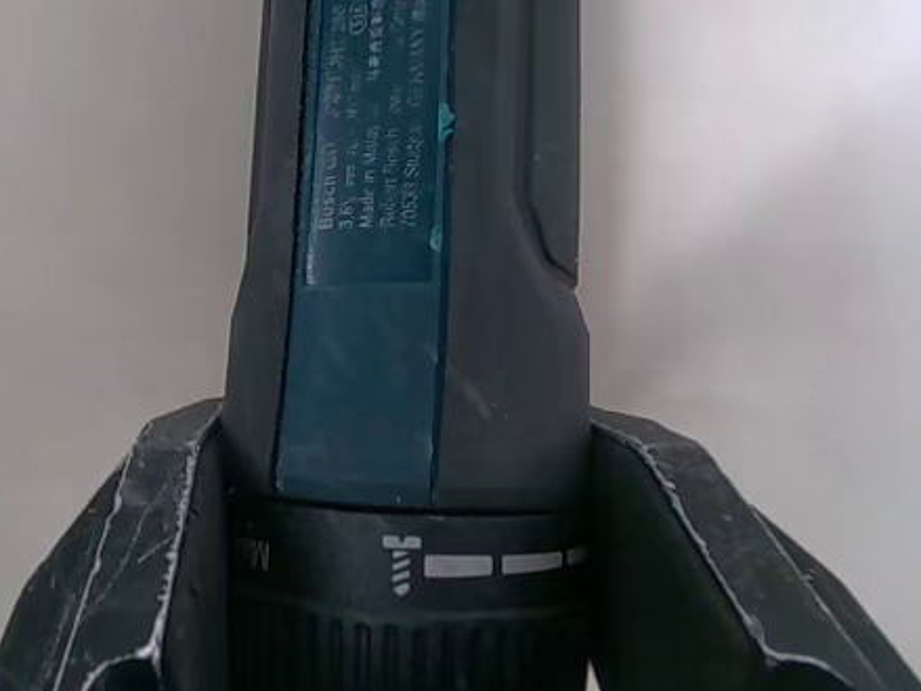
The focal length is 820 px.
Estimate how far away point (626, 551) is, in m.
0.075
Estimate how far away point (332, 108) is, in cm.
7.6
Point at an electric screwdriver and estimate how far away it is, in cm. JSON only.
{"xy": [408, 431], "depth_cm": 7.1}
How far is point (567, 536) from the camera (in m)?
0.076
